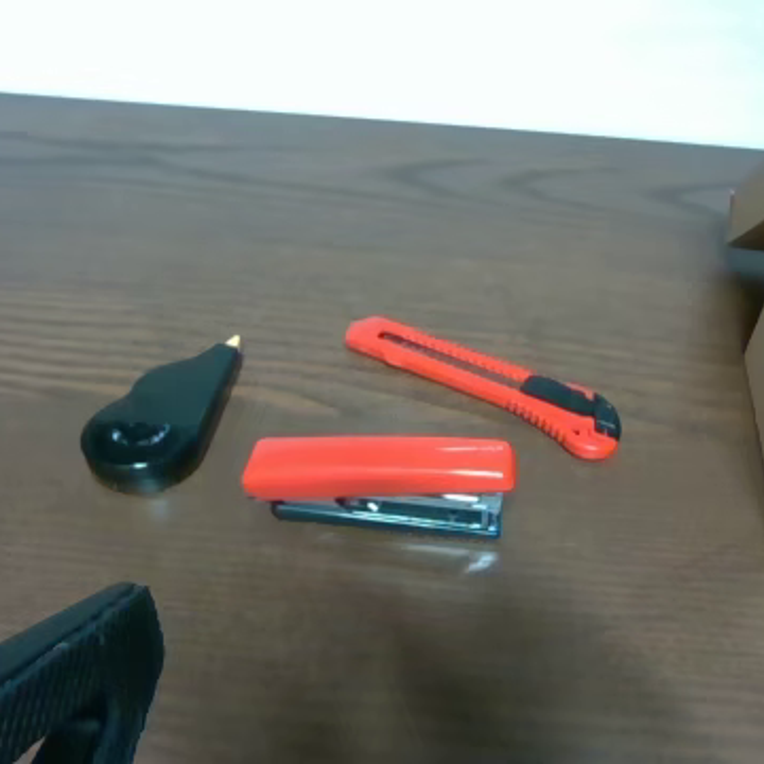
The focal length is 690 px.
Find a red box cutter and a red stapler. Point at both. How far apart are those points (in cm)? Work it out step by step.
Red box cutter: at (565, 410), depth ≈ 31.9 cm
Red stapler: at (372, 480), depth ≈ 25.6 cm
Offset in the image plane ≈ 8.3 cm
Depth offset = 31.9 − 25.6 = 6.3 cm
Straight-line distance = √(offset in the image plane² + depth offset²) = √(8.3² + 6.3²) = 10.4 cm
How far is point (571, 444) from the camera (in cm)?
30.9
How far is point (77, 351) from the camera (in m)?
0.34
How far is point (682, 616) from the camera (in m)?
0.26
